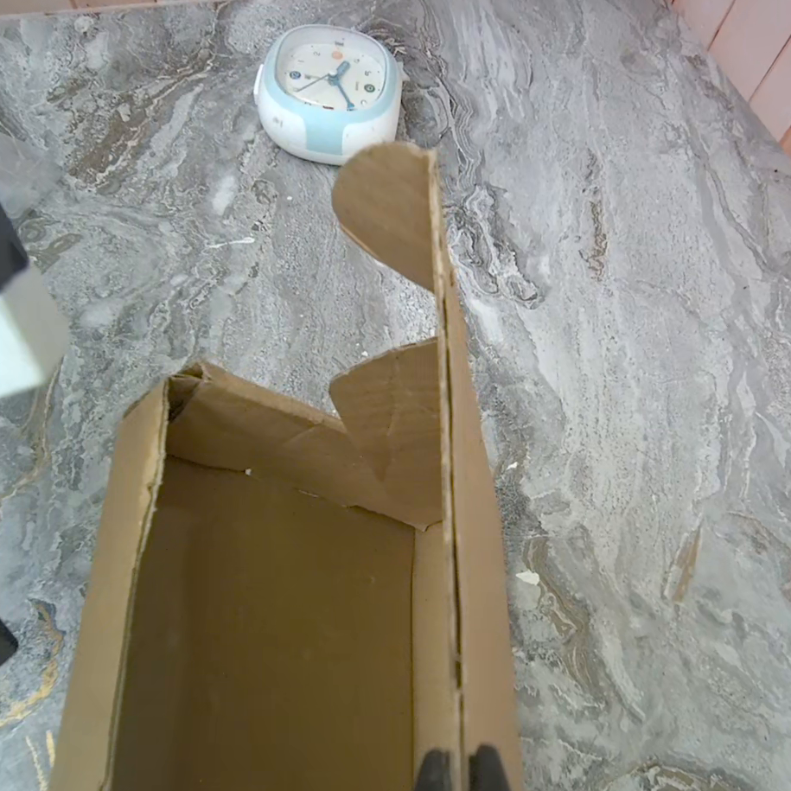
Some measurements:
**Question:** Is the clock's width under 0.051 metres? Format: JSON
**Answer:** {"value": false}

